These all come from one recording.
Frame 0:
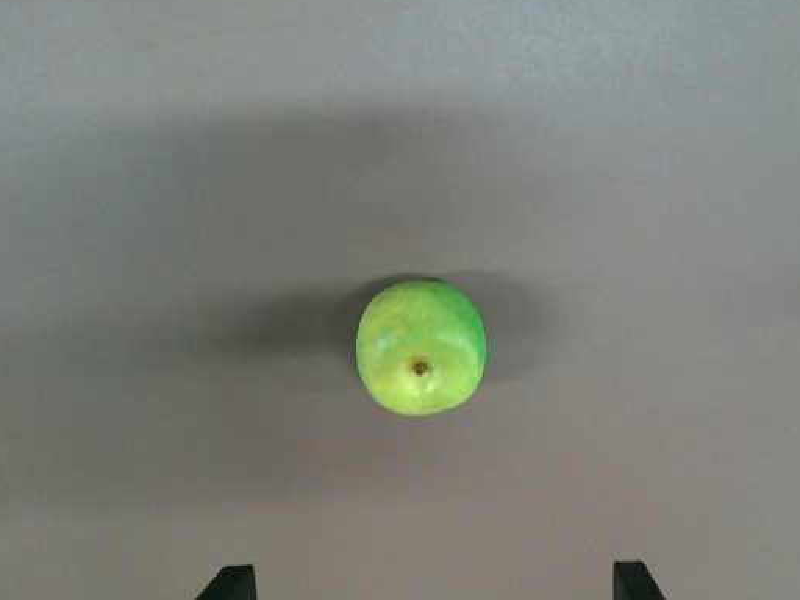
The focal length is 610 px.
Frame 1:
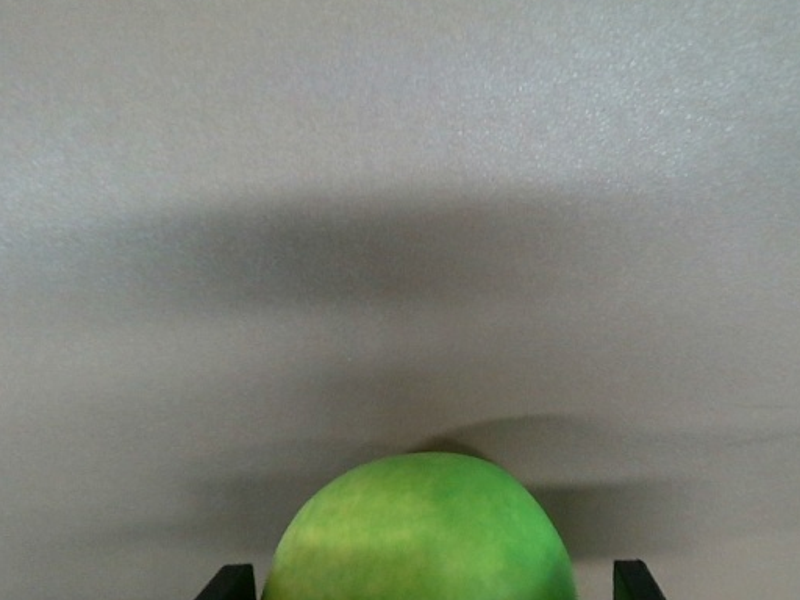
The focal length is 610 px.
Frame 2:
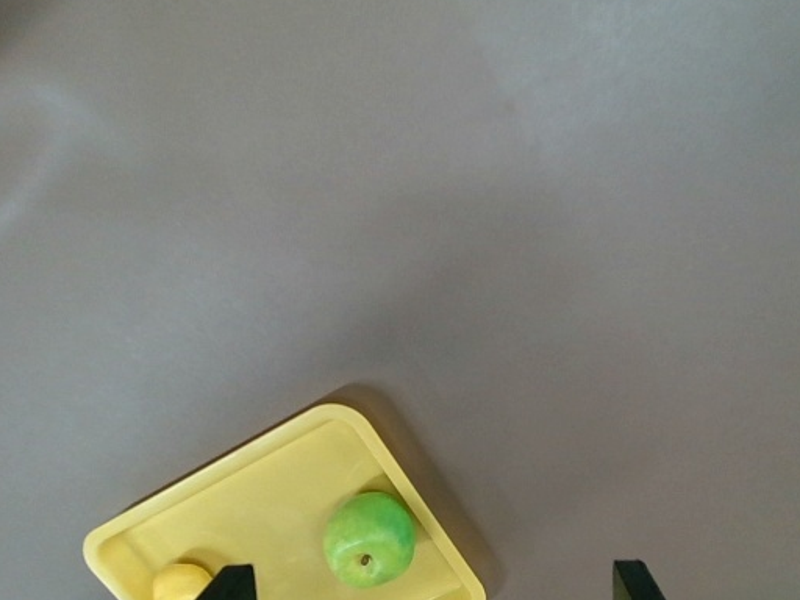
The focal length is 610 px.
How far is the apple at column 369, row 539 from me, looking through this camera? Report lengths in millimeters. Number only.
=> 511
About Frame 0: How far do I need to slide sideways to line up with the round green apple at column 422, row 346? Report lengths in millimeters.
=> left by 17
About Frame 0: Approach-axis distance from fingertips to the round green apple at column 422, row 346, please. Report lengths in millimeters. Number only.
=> 188
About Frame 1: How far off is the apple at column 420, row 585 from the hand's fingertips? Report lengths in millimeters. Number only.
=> 39
